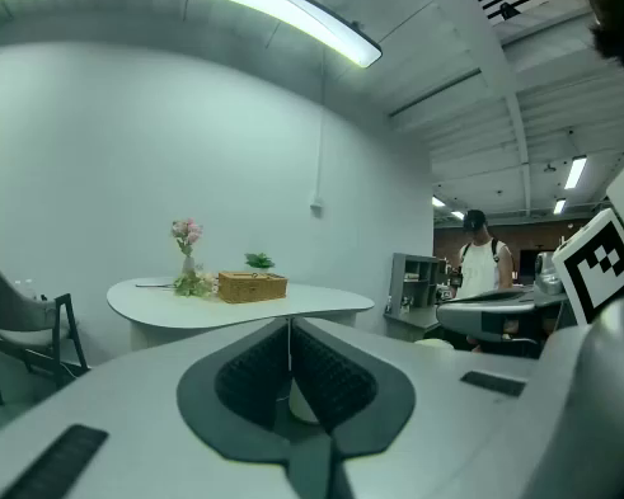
The white oval table at (314, 306) lies at roughly 83.6 centimeters from the camera.
The segment joining the woven wicker box at (253, 286) and the white oval table at (314, 306) has a length of 27.7 centimeters.
Comparing the woven wicker box at (253, 286) with the spot at (278, 48), the nearer to the camera is the woven wicker box at (253, 286).
The distance from the camera to the spot at (164, 306) is 51.1 centimeters.
In camera coordinates, the spot at (226, 97) has a depth of 98.3 centimeters.
Between the spot at (308, 122) and the spot at (209, 197), the one closer to the camera is the spot at (209, 197).
The distance from the camera to the spot at (322, 169) is 141.9 centimeters.
